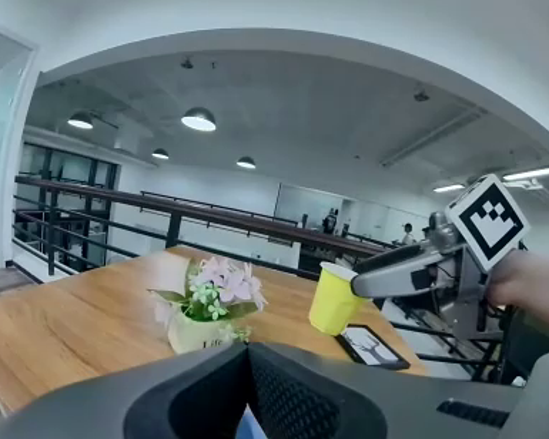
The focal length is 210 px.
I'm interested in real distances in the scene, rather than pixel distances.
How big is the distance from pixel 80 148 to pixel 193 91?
131.65 inches

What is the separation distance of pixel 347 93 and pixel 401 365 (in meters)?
3.984

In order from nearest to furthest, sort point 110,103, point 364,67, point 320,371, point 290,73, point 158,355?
1. point 320,371
2. point 158,355
3. point 364,67
4. point 290,73
5. point 110,103

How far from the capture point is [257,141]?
5.640 meters

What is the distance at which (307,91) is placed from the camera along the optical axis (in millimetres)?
3558

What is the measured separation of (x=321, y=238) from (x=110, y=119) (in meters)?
5.580

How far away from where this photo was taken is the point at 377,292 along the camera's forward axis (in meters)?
0.207

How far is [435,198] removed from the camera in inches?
218.44

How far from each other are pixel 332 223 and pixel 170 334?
229.48 inches

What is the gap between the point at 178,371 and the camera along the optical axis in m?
0.063

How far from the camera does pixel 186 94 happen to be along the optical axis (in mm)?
3880

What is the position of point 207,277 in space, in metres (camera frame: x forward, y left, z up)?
(0.322, 0.106, -0.092)

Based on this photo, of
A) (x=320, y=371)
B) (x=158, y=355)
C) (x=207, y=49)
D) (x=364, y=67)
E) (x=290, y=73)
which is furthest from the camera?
(x=290, y=73)

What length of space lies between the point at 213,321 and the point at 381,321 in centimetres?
66.4

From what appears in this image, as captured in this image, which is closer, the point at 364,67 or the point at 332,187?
the point at 364,67

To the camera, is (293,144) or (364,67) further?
(293,144)

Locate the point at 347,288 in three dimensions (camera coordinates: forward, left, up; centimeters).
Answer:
(23.4, -8.4, -7.7)

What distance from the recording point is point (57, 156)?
3.740 m

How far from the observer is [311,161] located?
18.558 ft

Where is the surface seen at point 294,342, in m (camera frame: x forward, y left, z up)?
(0.464, -0.054, -0.292)

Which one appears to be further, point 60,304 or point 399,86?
point 399,86

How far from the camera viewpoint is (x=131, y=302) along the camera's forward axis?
1.399ft

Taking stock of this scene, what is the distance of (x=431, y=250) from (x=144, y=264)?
2.678ft
